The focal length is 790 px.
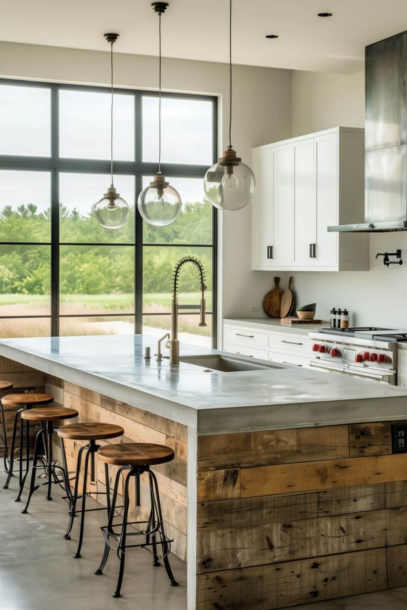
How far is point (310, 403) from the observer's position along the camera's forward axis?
3195 mm

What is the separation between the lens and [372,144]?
6199mm

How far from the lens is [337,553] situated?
129 inches

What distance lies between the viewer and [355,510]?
130 inches

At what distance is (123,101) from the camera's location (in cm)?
817

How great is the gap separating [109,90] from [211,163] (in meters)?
1.31

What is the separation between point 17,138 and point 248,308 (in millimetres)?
2986

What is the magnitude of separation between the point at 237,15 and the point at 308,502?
3.61m

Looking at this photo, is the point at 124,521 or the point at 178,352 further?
the point at 178,352

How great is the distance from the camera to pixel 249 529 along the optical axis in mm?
3115

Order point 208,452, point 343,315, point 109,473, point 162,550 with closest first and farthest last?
point 208,452
point 162,550
point 109,473
point 343,315

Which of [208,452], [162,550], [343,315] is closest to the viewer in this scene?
[208,452]

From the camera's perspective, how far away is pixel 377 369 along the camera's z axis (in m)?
5.84

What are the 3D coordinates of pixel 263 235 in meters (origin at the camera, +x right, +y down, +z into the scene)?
(0.63, -0.73, 8.30)

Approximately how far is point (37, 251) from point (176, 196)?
355 centimetres

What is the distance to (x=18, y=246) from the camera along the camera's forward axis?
7.86 meters

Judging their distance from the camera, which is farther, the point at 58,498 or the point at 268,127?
the point at 268,127

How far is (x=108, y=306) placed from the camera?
8.18 meters

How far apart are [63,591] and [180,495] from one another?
0.75 m

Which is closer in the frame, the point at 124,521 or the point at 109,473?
the point at 124,521

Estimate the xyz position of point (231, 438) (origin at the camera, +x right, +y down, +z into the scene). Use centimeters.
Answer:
(11, 52, 306)

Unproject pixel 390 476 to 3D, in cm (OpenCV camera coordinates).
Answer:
(80, 73, 339)

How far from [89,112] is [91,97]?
0.15 meters
